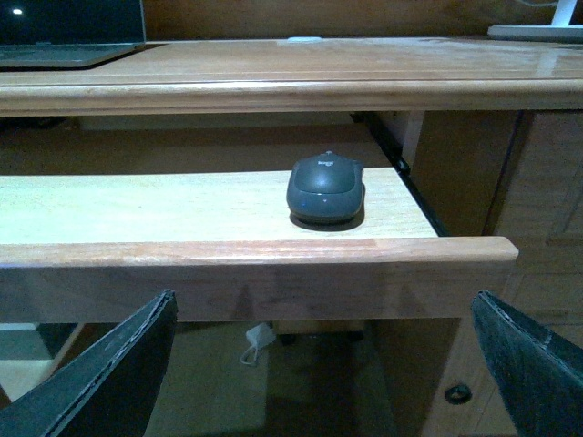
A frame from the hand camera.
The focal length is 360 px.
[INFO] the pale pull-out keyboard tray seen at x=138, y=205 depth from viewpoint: 11.9 in
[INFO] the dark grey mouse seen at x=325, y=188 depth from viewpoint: 10.0 in
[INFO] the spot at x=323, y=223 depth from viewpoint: 10.4 in
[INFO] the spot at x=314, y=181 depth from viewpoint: 10.1 in
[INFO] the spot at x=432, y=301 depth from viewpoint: 8.5 in
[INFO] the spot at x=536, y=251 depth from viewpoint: 17.1 in
